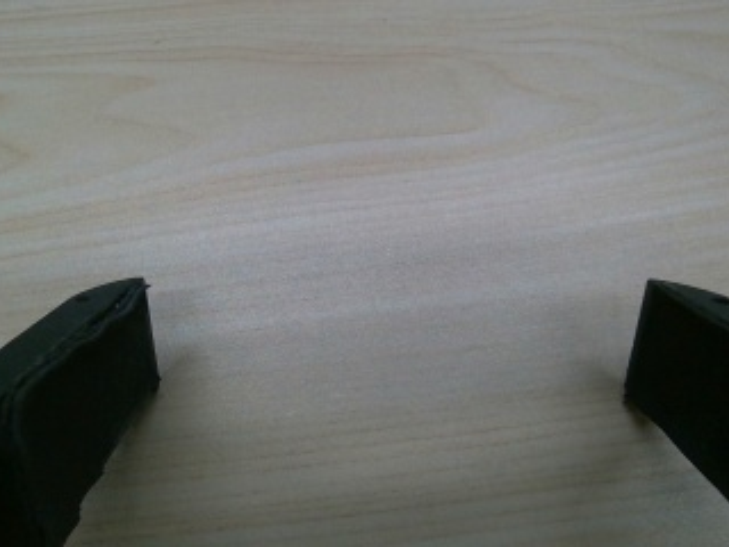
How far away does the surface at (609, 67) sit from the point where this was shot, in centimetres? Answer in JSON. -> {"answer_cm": 14}
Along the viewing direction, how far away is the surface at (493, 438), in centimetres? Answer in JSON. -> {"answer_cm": 10}
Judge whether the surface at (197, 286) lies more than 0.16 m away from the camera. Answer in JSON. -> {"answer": false}
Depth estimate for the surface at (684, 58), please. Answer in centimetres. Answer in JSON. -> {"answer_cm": 14}
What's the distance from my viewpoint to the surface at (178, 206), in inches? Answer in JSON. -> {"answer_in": 5}
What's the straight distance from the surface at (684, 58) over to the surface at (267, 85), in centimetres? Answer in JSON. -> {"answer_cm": 12}
